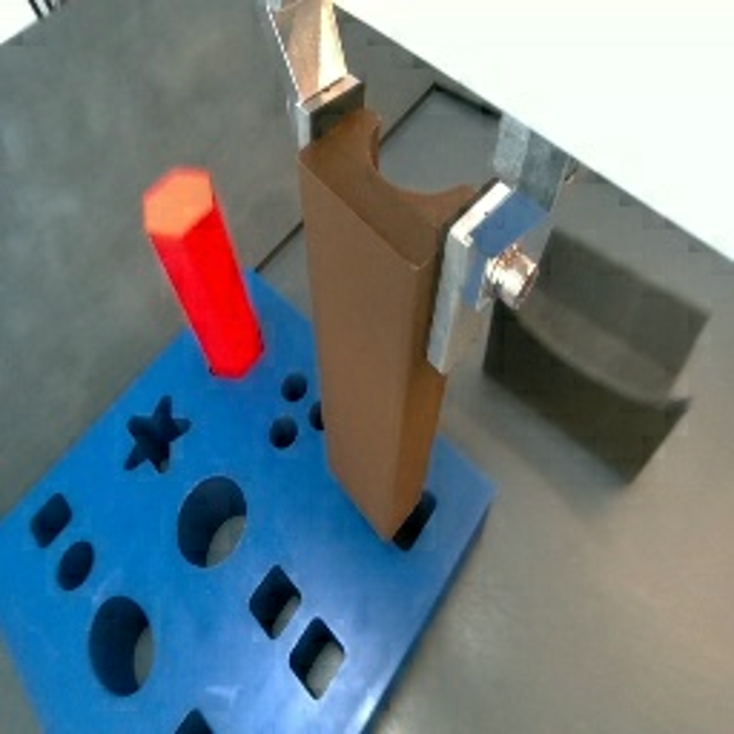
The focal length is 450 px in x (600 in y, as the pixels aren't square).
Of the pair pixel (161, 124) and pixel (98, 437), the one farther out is pixel (161, 124).
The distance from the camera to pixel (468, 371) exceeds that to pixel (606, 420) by 6.8cm.
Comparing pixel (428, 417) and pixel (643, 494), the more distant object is pixel (643, 494).
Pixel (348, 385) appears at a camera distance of 18.3cm.
